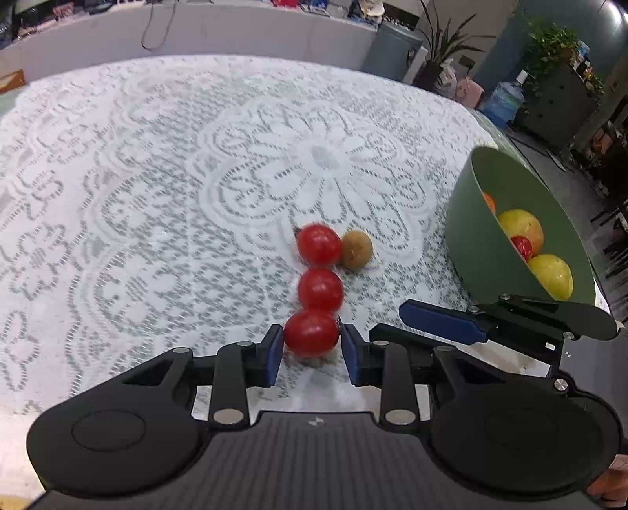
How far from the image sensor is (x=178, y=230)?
19.6 cm

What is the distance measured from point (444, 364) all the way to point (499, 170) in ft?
0.95

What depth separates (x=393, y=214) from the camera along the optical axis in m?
0.27

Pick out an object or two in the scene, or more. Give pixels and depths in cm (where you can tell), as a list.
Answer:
- small brown fruit (356, 249): 20.6 cm
- green bowl (471, 219): 20.3 cm
- white lace cloth (156, 176)

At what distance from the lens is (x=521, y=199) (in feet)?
0.94

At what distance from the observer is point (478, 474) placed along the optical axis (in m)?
0.04

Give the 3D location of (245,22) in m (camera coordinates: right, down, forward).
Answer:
(-0.354, -1.229, 1.096)

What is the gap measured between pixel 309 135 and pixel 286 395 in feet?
0.83

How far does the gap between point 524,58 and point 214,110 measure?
9.508 ft

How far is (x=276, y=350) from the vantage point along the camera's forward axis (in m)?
0.12

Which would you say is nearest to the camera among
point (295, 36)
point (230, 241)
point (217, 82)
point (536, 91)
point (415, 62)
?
point (230, 241)

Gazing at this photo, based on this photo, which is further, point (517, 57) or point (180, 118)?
point (517, 57)

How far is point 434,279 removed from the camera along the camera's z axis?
0.794ft

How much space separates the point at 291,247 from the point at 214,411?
163 mm

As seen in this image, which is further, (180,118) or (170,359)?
(180,118)

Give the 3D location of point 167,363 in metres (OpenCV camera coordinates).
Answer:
(-0.052, 0.036, 0.090)

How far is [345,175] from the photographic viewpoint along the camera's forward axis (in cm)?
27.7

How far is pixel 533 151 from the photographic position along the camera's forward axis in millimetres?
2048
